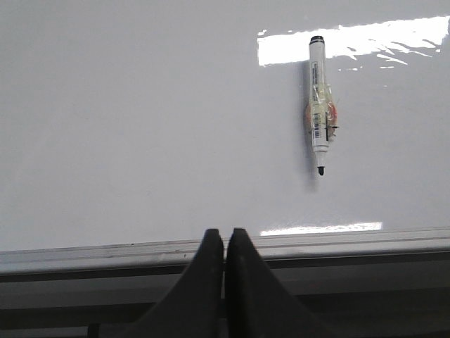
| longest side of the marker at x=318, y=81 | 14 cm |
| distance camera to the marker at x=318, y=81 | 33 cm |
